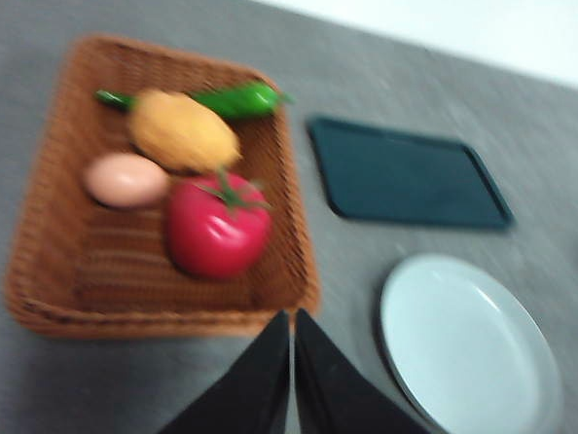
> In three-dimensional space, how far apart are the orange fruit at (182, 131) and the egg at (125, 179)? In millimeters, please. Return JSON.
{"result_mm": 62}
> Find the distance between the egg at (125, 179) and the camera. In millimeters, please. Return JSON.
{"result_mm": 340}
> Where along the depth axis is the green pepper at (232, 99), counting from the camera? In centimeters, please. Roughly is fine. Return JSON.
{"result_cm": 42}
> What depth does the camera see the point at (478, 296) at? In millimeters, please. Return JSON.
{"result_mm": 464}
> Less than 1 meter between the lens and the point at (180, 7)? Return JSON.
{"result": true}
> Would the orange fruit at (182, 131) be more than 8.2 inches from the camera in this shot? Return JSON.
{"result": true}
